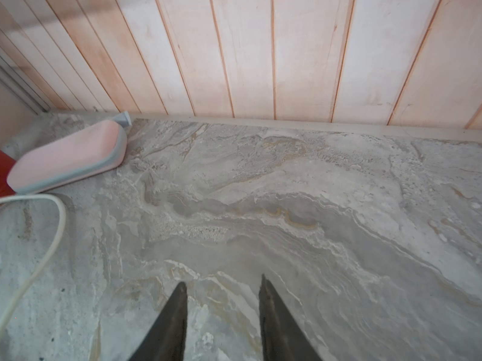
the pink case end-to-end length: 0.18 m
